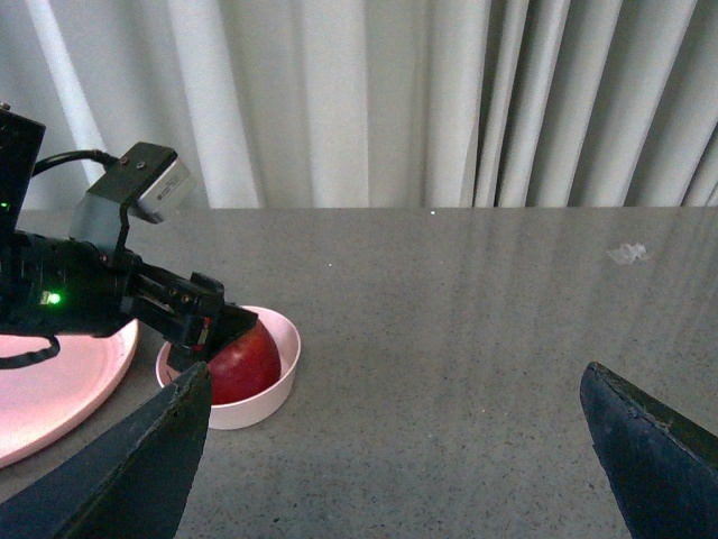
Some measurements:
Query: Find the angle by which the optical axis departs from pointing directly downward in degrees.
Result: 58
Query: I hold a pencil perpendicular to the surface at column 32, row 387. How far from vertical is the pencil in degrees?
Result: 0
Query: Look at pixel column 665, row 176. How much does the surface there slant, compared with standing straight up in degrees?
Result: 5
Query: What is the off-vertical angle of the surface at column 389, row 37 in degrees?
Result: 2
